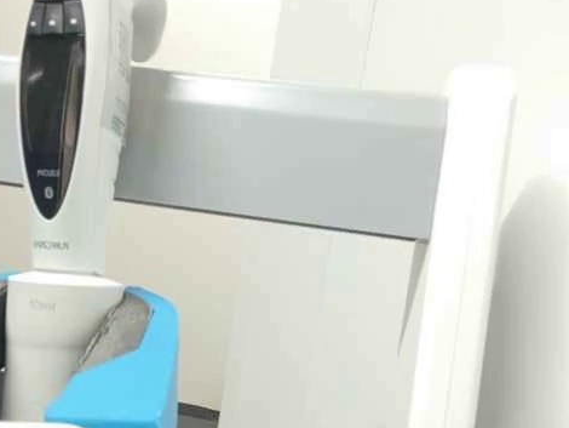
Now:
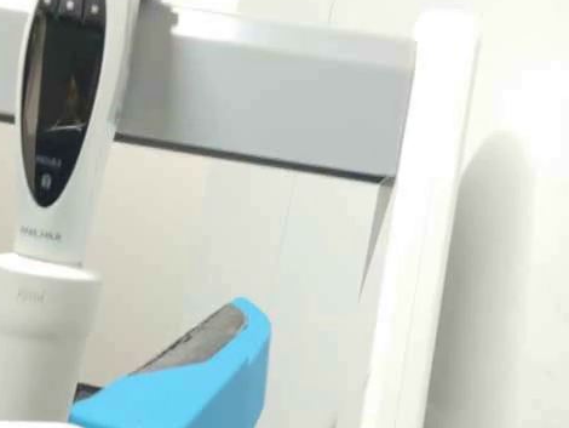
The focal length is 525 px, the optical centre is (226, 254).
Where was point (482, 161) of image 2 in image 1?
[527, 208]
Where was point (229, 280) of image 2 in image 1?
[272, 311]
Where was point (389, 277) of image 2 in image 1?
[425, 346]
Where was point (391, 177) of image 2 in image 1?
[425, 238]
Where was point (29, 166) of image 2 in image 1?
moved
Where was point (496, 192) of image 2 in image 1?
[544, 242]
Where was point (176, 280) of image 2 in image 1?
[224, 295]
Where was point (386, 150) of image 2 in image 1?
[418, 212]
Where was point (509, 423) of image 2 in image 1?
out of view
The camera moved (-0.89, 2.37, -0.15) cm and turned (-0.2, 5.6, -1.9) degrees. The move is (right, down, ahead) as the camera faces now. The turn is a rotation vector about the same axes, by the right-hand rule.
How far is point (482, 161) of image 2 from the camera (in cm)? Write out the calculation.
Same point in image 1: (527, 208)
Lens distortion: small
With the camera's turn undone = (527, 208) rotated by (0.2, -5.6, 1.9) degrees = (464, 217)
Disparity in y = 217 − 161 = 56 px
Pixels from centre = 217 − 254 = -37 px
Depth = (focal length × move down − pixels from centre × move ahead) / disparity = (525 × 2.37 − (-37) × (-0.15)) / 56 = (1244.25 − 5.55) / 56 = 1238.7 / 56 = 22.1 cm
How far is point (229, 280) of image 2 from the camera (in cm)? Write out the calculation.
Same point in image 1: (272, 311)
Lens distortion: small
With the camera's turn undone = (272, 311) rotated by (0.2, -5.6, 1.9) degrees = (219, 310)
Disparity in y = 310 − 280 = 30 px
Pixels from centre = 310 − 254 = 56 px
Depth = (focal length × move down − pixels from centre × move ahead) / disparity = (525 × 2.37 − 56 × (-0.15)) / 30 = (1244.25 − (-8.4)) / 30 = 1252.65 / 30 = 41.8 cm
